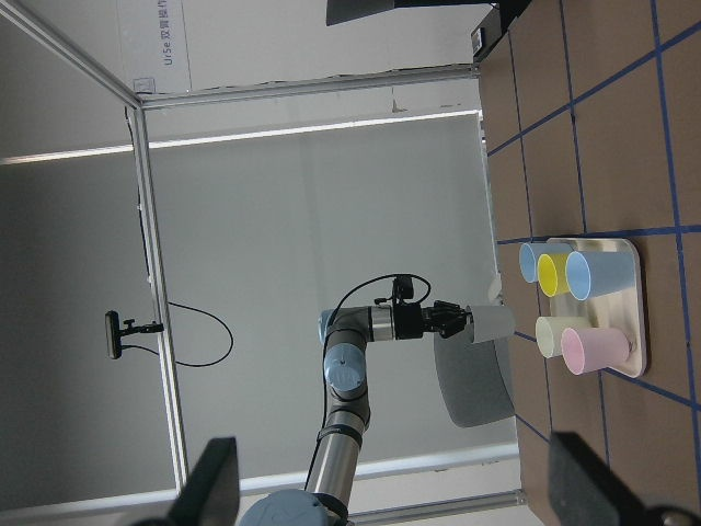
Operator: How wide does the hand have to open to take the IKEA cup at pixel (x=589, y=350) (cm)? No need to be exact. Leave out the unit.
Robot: 7
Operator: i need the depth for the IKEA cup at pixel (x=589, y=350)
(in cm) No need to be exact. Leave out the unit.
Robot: 80
